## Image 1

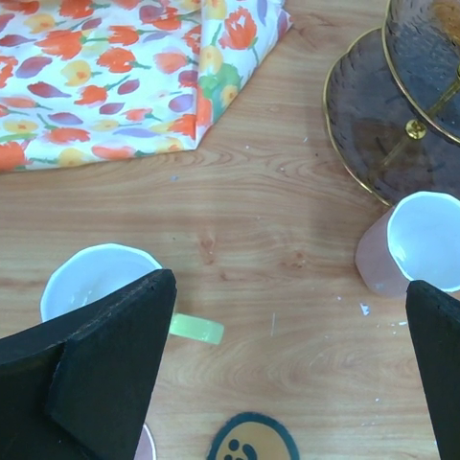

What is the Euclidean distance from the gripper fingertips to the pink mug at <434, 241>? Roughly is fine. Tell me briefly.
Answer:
Approximately 257mm.
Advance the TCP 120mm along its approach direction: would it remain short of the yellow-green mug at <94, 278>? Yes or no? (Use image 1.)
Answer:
no
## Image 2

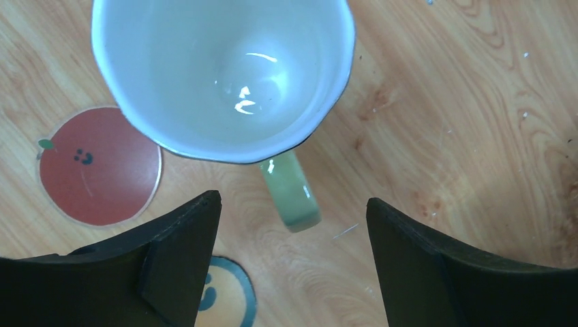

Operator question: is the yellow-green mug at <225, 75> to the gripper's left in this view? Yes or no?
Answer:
yes
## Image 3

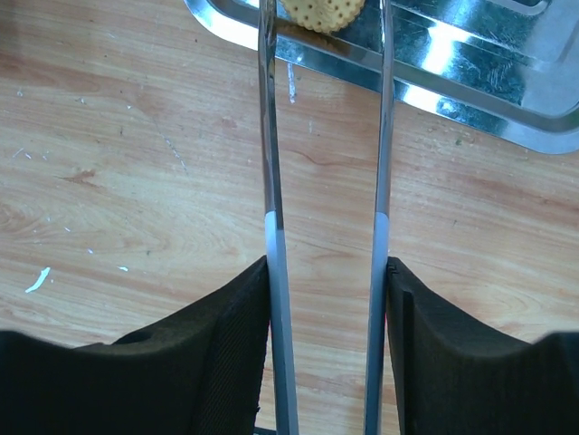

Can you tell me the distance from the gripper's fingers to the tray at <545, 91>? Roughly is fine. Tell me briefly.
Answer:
170mm, roughly.
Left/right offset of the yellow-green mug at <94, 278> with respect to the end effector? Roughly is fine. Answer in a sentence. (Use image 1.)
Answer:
It comes to 151mm to the left.
